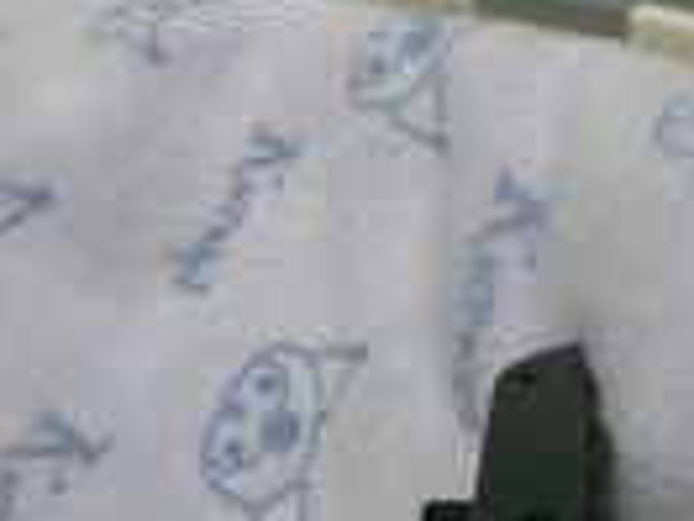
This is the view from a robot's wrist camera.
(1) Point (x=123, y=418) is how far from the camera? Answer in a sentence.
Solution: The z-distance from the camera to point (x=123, y=418) is 0.131 metres.
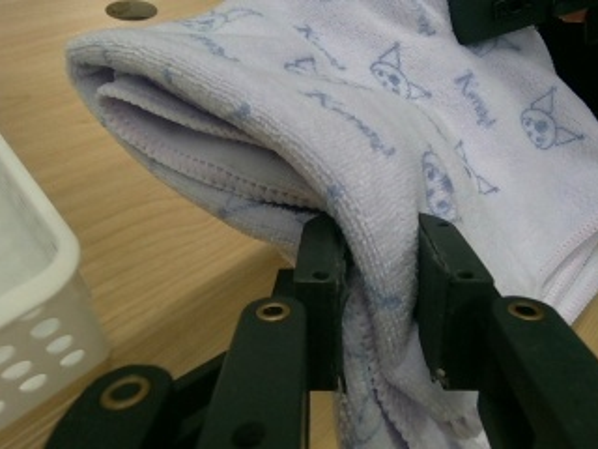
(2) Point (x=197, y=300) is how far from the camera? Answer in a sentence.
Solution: The z-distance from the camera to point (x=197, y=300) is 0.226 metres.
